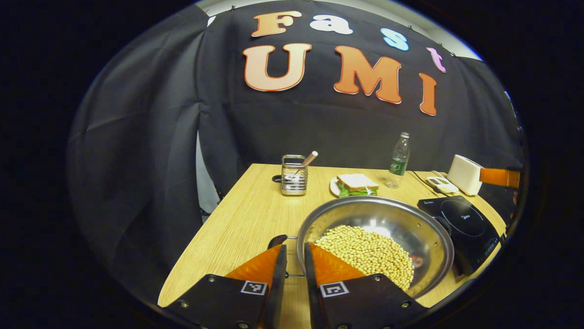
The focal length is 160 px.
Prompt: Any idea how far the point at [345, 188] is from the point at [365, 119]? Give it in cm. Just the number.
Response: 42.0

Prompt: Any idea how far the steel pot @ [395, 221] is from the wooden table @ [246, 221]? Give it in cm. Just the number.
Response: 27.8

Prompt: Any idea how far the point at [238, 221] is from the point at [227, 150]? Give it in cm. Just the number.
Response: 60.4

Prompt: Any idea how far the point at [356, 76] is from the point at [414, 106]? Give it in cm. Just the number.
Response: 34.5

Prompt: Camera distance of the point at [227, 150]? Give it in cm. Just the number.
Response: 77.4

